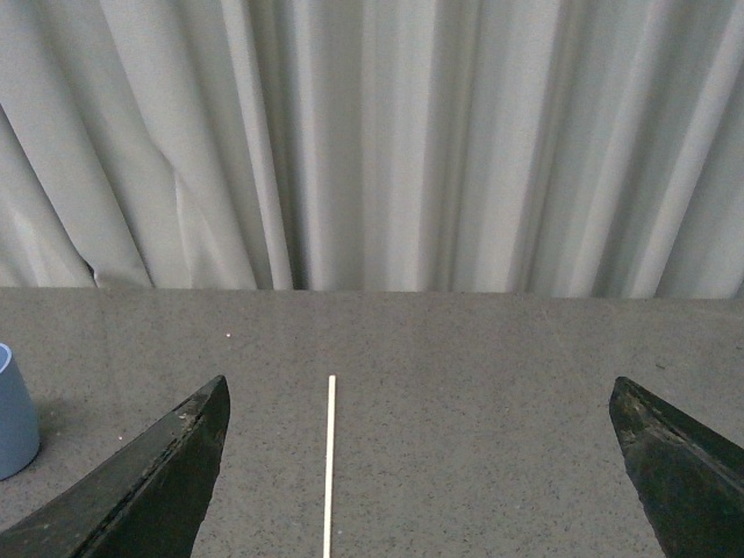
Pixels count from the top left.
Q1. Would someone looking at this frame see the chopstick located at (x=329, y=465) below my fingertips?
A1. yes

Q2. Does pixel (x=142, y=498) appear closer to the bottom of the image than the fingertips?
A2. yes

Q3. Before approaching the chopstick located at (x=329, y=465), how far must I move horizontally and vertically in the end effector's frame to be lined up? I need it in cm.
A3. left 4.8, down 28.2

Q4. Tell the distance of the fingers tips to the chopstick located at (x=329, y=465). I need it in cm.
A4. 35.2

